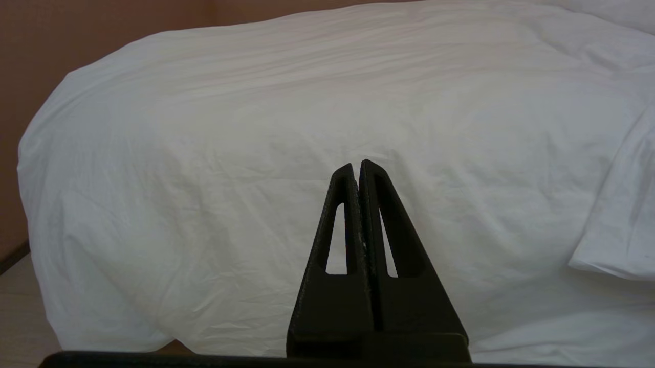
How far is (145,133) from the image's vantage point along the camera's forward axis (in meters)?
0.51

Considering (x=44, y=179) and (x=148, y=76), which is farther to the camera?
(x=148, y=76)

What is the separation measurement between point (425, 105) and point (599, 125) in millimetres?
201

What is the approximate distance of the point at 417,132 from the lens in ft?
1.44

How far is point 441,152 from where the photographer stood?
423mm

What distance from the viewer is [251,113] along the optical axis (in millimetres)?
503

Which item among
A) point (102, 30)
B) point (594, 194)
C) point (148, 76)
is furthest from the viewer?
point (102, 30)

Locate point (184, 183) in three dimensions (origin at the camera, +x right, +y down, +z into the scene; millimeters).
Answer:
(-211, -3, 473)

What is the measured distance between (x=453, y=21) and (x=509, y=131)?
78.8 centimetres

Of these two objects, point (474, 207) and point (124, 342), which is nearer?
point (474, 207)

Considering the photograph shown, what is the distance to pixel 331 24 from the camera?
115.4 cm

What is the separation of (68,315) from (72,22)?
1546 mm

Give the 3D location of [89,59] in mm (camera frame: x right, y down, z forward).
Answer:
(-1164, -609, 1565)

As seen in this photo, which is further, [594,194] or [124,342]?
[124,342]

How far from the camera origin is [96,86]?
0.63 metres

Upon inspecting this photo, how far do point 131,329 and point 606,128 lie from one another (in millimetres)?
723

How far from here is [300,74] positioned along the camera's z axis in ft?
2.09

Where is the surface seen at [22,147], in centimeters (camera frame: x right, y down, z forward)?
(-56.5, -6.8, 59.1)

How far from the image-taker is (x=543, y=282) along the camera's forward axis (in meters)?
0.38

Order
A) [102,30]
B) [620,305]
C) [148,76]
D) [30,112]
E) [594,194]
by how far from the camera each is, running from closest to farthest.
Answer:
[594,194], [620,305], [148,76], [30,112], [102,30]

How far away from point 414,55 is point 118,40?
1.74 meters

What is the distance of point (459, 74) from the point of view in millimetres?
520

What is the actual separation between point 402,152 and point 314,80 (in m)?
0.25
